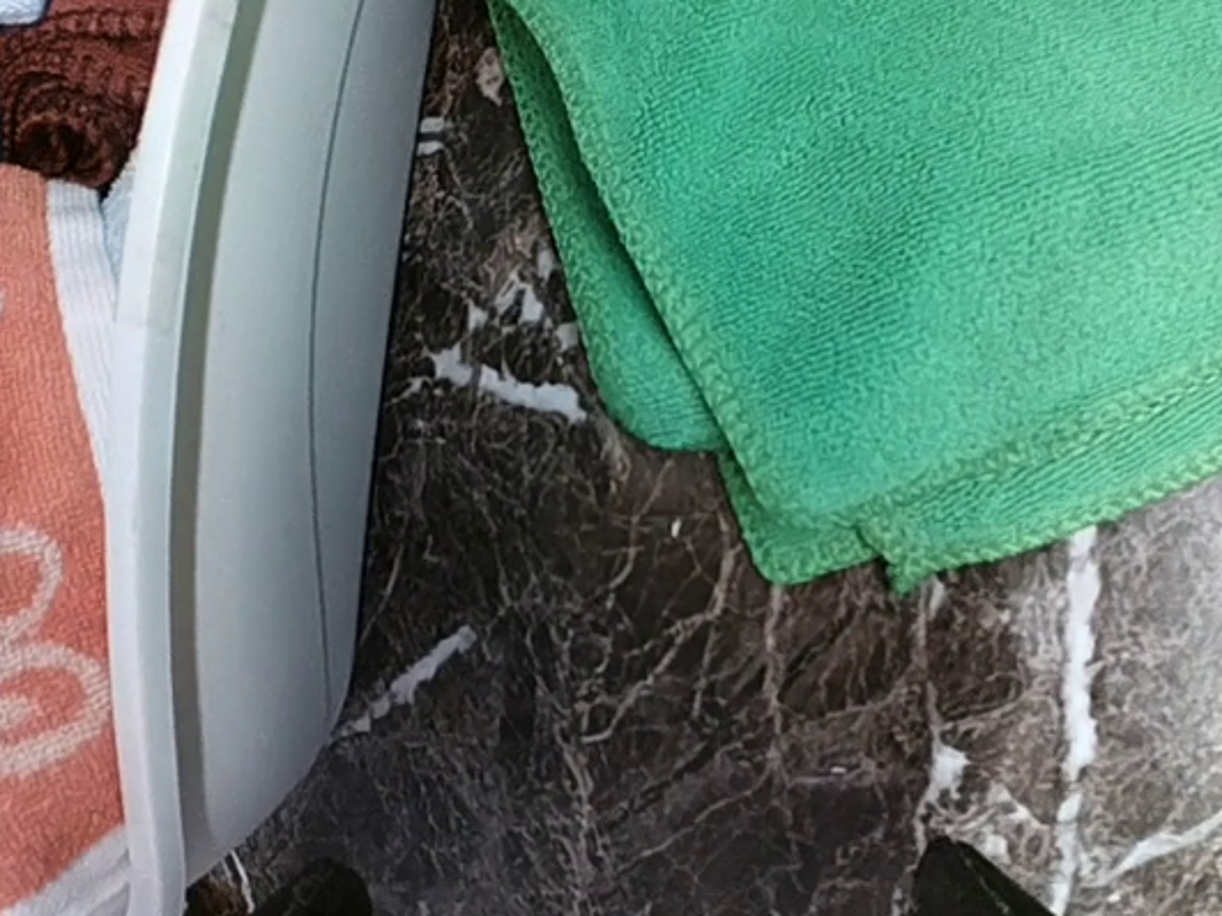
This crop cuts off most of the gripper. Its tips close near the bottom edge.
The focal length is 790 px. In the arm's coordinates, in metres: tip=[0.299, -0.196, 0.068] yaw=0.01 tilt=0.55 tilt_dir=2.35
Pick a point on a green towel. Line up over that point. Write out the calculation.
Green towel: pixel (974, 231)
Spot straight below the gripper: (755, 753)
Error right in the picture ≈ 0.041 m
Error up in the picture ≈ 0.091 m
Picture right, in the arm's axes = (cos(yaw), sin(yaw)) = (cos(0.01), sin(0.01)) = (1.000, 0.010)
Picture up, in the arm's axes = (-sin(yaw), cos(yaw)) = (-0.010, 1.000)
Move = error right × picture right + error up × picture up = 0.041 × (1.000, 0.010) + 0.091 × (-0.010, 1.000) = (0.040, 0.091) m
New position = tip + move = (0.299, -0.196) + (0.040, 0.091) = (0.339, -0.105) m
Distance to move = √(0.040² + 0.091²) = 0.099 m
Lined up to begin with (within 0.02 m)? 0.099 ≥ 0.02, so no
